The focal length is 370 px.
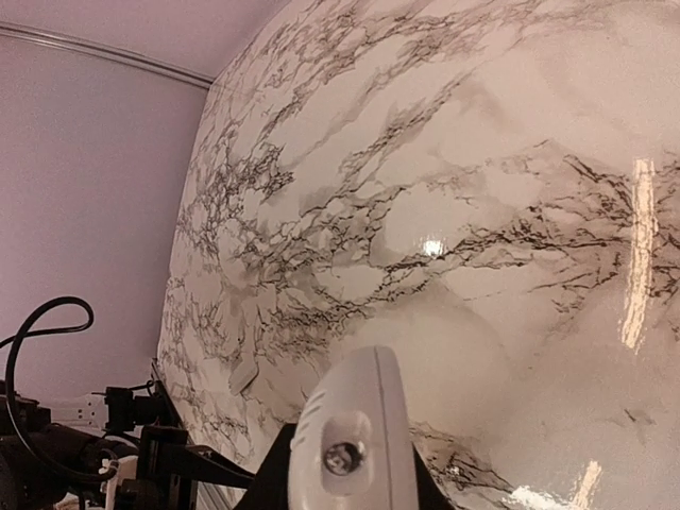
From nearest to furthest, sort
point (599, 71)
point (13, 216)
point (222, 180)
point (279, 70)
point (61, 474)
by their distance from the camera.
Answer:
point (599, 71)
point (61, 474)
point (279, 70)
point (222, 180)
point (13, 216)

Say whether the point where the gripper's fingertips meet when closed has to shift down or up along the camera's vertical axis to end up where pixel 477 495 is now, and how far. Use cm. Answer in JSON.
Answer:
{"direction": "down", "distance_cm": 6.9}

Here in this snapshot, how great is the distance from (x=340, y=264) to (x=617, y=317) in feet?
0.62

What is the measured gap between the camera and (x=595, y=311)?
0.12 metres

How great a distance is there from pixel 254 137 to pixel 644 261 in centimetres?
44.9

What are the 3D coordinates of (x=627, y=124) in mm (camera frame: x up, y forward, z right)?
(55, 116, 128)

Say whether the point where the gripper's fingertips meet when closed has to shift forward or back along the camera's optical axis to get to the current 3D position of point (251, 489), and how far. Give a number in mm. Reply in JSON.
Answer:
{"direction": "back", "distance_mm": 30}

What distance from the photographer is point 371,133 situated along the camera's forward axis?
26.3cm

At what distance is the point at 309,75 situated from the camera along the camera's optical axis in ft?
1.20

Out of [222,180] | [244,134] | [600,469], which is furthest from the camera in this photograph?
[222,180]

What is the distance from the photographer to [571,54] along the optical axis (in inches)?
5.47

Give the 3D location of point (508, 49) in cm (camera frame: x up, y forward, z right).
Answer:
(11.6, 17.1, 10.1)

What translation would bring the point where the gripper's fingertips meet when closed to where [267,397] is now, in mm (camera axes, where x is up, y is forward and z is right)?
(-85, 228, -62)

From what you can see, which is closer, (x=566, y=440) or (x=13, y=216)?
(x=566, y=440)

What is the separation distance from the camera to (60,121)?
66.6 cm

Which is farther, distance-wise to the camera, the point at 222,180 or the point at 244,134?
the point at 222,180

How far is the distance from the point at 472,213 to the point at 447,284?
0.131 ft

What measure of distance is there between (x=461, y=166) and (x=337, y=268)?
0.391ft

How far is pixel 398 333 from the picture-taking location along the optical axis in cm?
21.0

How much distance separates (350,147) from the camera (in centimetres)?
28.1

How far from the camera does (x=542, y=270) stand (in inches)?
5.72

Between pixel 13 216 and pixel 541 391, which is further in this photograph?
pixel 13 216

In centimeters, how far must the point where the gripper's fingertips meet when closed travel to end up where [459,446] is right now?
10.3

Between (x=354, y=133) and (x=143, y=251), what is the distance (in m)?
0.71

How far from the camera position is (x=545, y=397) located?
0.432 feet

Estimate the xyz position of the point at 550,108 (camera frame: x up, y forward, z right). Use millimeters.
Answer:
(71, 149, 108)
